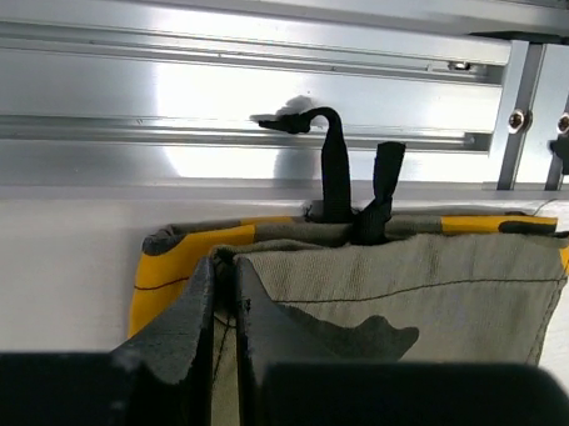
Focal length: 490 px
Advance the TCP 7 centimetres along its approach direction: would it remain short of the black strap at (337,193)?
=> no
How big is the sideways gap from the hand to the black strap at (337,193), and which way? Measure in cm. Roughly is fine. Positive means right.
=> +4
